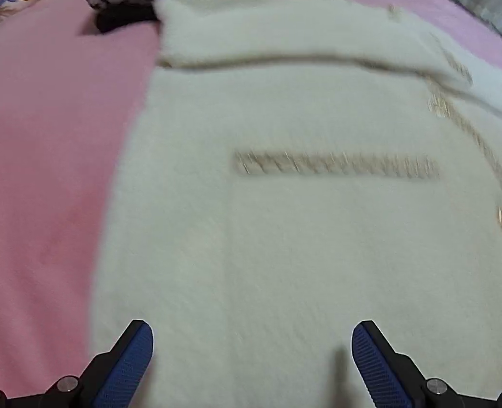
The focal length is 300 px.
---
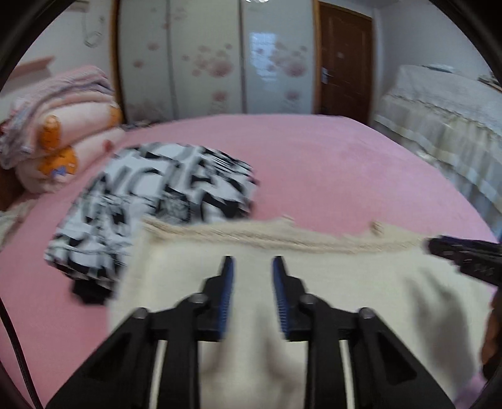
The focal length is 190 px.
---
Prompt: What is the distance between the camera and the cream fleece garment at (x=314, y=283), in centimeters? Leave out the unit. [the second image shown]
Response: 19.2

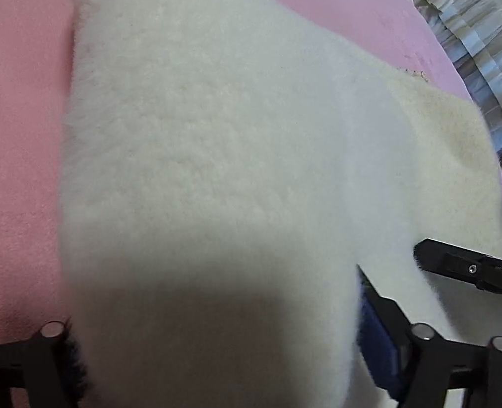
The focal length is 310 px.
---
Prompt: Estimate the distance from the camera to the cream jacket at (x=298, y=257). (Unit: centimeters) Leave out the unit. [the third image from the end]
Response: 12.9

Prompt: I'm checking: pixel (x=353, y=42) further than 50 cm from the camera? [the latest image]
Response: No

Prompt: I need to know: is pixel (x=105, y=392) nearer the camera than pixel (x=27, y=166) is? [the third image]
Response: Yes

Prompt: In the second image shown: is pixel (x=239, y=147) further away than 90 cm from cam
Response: No

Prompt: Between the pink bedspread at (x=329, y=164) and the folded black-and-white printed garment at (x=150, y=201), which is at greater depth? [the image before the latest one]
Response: pink bedspread

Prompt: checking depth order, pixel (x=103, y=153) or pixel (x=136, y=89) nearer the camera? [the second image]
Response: pixel (x=103, y=153)

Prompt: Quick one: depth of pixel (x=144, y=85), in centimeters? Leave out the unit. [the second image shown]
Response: 147.8

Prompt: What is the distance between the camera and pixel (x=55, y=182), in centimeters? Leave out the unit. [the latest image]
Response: 10.0

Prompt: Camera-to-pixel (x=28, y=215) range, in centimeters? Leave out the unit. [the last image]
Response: 9.1

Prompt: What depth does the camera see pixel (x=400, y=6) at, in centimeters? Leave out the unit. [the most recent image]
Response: 41.0

